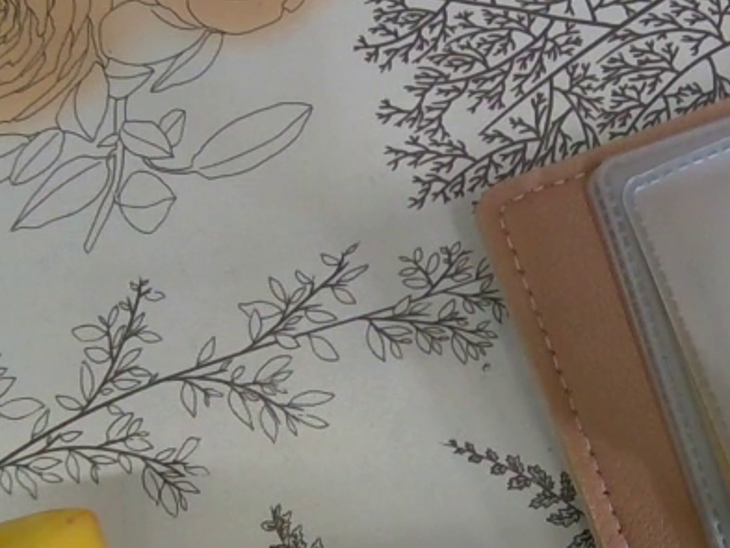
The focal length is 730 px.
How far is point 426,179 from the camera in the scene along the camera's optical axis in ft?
0.360

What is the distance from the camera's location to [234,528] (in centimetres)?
11.0

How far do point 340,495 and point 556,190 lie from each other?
0.180 ft

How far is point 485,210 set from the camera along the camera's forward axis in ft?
0.351

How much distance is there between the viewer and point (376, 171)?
4.38 inches

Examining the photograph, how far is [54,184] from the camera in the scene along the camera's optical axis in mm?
120

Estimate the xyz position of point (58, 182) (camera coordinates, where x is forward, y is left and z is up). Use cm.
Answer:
(12.0, 4.8, 1.4)

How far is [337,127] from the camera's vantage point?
113 millimetres

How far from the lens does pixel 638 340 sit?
0.100m

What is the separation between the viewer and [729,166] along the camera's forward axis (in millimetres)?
101

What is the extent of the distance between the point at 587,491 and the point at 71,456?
0.078 meters

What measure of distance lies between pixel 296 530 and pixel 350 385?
0.023 metres

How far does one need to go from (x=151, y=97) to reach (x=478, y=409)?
7.1 centimetres

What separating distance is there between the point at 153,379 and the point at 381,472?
3.8 cm

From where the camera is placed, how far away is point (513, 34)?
4.31 inches

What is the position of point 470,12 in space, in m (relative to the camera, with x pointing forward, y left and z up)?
(0.111, -0.016, 0.041)

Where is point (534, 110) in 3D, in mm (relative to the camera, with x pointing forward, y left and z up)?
(108, -26, 25)

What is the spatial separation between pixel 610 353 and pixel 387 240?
3.7 cm
